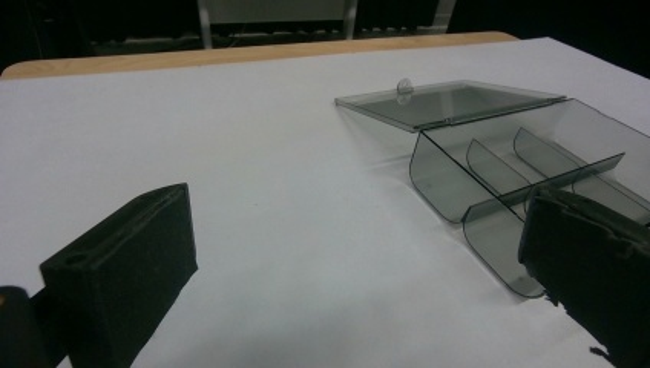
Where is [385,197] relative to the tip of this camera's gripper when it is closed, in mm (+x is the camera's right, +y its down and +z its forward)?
(35, 2, 131)

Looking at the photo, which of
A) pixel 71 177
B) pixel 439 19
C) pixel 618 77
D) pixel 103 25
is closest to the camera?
pixel 71 177

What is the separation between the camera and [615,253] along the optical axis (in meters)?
0.06

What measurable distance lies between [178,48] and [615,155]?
204.5 cm

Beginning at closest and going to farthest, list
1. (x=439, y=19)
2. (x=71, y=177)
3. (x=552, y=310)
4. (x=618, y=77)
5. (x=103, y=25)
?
(x=552, y=310) → (x=71, y=177) → (x=618, y=77) → (x=103, y=25) → (x=439, y=19)

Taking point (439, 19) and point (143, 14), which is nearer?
point (143, 14)

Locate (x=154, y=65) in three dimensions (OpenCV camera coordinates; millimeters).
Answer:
(-208, -145, 403)

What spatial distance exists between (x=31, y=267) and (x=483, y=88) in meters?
0.44

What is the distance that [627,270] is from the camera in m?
0.06

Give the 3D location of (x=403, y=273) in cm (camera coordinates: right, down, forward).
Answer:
(4.7, 5.3, 19.7)

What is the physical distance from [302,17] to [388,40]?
1.35 m

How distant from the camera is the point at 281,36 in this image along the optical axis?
209.4cm

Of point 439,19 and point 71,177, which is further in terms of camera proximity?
point 439,19

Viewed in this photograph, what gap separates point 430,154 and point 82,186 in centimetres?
23.8

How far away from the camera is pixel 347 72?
15.64 inches

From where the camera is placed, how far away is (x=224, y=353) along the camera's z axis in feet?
0.51

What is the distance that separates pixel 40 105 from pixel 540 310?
410mm

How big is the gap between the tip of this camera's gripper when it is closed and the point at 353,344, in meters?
0.09

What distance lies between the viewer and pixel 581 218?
0.228ft

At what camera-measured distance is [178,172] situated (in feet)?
0.80

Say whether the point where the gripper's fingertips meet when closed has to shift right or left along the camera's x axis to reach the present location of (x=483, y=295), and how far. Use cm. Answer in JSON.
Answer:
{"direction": "right", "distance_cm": 8.2}

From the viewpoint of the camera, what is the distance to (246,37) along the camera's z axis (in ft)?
6.61

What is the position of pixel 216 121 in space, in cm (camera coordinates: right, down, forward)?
(-9.6, -5.6, 29.6)

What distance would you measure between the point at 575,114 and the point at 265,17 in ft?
5.45

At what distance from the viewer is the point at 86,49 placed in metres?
1.31

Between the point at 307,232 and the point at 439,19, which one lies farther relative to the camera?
the point at 439,19

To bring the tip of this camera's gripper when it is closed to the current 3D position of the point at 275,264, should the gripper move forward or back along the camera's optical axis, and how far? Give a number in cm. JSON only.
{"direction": "forward", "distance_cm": 8.0}
